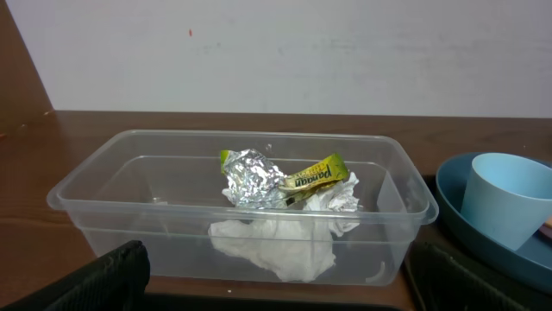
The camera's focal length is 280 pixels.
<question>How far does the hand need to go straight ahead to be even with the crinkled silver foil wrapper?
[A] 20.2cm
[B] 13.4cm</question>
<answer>A</answer>
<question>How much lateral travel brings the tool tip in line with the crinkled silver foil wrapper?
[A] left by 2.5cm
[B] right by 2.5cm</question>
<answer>A</answer>
